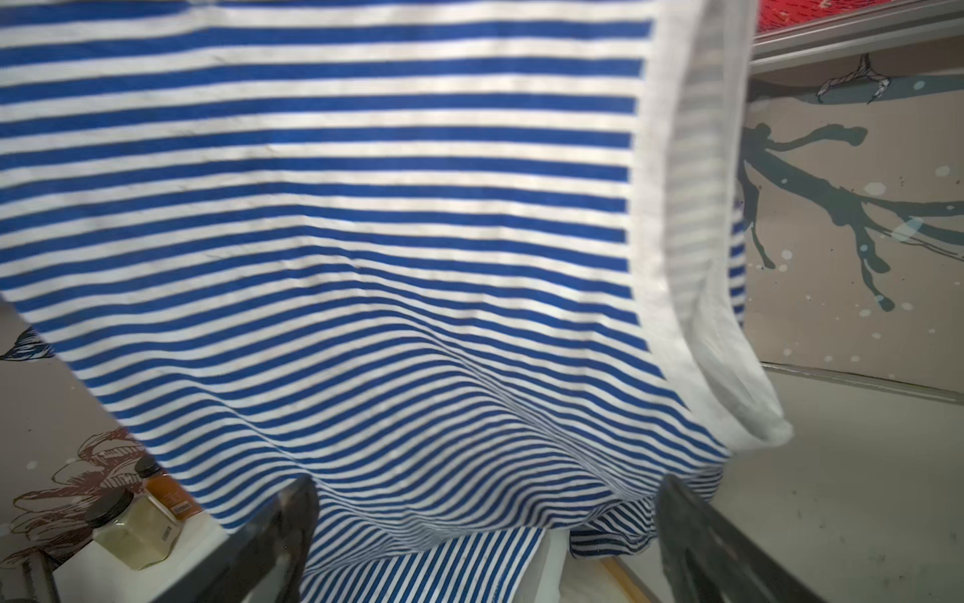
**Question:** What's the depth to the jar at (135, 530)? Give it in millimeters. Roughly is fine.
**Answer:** Around 438 mm

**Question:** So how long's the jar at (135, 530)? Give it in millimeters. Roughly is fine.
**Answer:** Around 112 mm

